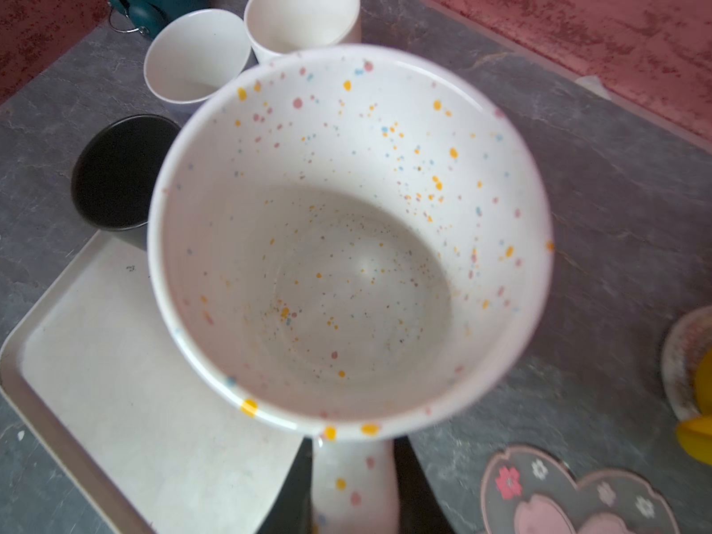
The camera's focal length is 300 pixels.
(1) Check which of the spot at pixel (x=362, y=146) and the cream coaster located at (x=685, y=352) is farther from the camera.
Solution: the cream coaster located at (x=685, y=352)
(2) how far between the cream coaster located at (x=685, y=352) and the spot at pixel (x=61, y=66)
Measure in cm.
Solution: 69.2 cm
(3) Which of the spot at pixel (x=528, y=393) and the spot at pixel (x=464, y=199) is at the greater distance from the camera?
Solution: the spot at pixel (x=528, y=393)
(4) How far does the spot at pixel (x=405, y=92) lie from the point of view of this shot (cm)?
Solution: 8.4 cm
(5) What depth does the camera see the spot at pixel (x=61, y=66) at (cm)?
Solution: 36.3 cm
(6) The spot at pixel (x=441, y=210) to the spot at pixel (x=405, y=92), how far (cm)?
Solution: 3.7 cm
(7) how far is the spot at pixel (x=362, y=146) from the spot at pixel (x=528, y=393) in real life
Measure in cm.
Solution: 21.8 cm
